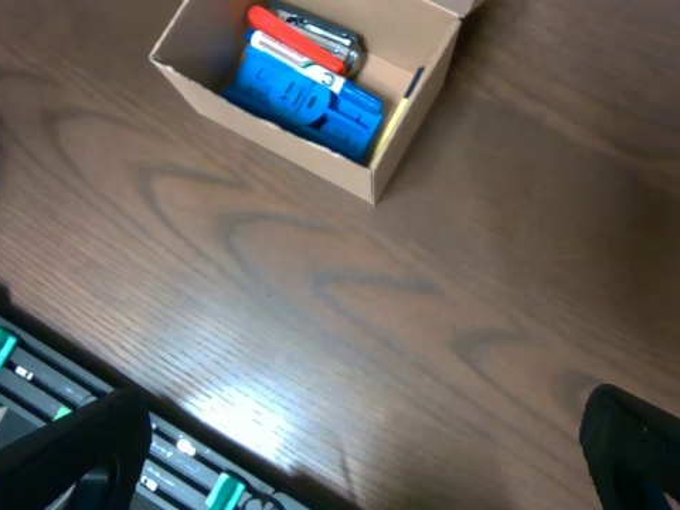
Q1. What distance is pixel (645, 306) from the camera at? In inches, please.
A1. It's roughly 15.2 inches from the lens.

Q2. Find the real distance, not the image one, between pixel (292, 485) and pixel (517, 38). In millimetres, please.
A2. approx 455 millimetres

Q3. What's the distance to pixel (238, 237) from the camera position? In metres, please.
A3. 0.425 metres from the camera.

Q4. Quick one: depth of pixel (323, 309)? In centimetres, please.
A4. Close to 41.0 centimetres.

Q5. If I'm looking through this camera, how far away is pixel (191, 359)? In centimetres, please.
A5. Approximately 41.4 centimetres.

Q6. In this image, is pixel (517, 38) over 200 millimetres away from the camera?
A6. yep

